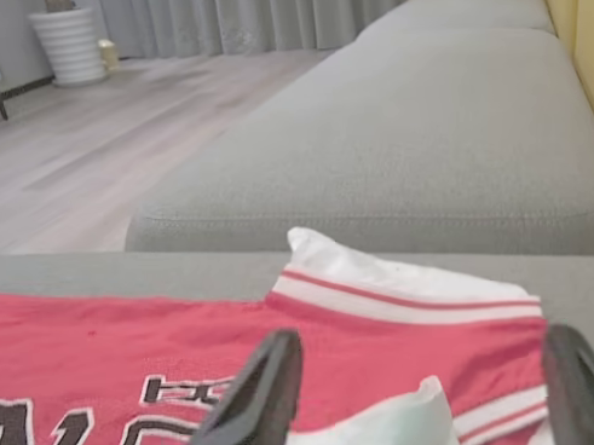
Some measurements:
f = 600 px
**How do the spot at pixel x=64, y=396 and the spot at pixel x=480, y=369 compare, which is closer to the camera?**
The spot at pixel x=480, y=369.

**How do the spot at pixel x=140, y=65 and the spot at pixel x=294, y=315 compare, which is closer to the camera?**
The spot at pixel x=294, y=315.

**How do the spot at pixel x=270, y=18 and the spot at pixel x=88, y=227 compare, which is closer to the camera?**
The spot at pixel x=88, y=227.

